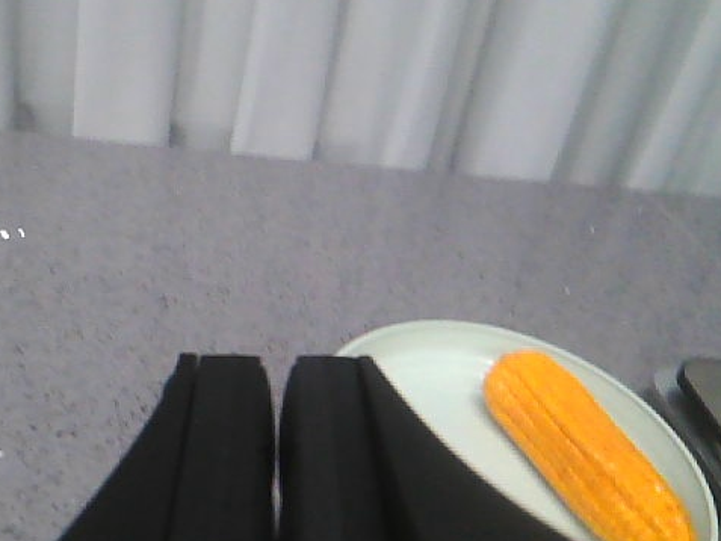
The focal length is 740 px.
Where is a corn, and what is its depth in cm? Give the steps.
Pixel: (579, 451)
Endpoints: (560, 497), (627, 439)
Apparent span = sqrt((627 - 560)**2 + (497 - 439)**2) = 89 px
Real span ~ 4.5 cm
Distance from the camera = focal length * real span / apparent span = 740 * 4.5 / 89 = 37.4 cm
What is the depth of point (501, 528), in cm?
7.2
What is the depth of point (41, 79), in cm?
69.7
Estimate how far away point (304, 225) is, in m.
0.597
